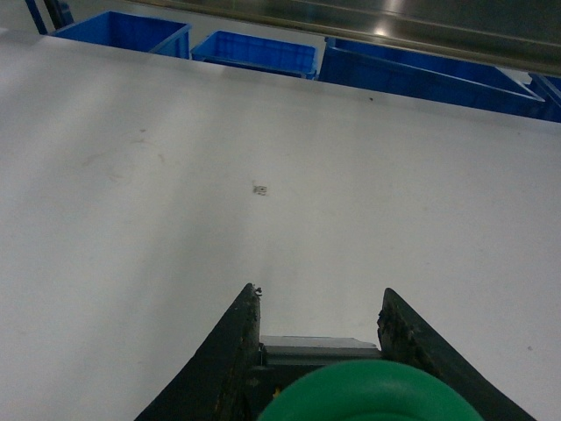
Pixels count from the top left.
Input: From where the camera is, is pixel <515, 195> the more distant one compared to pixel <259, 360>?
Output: yes
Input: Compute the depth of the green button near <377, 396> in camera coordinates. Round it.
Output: Depth: 6 centimetres.
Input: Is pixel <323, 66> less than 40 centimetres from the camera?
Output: no
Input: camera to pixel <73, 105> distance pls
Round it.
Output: It's about 42 centimetres away.
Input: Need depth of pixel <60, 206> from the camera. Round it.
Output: 31 centimetres or so.
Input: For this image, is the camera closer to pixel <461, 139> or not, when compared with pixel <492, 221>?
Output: no
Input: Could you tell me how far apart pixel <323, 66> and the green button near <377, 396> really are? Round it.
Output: Roughly 77 centimetres in a straight line.
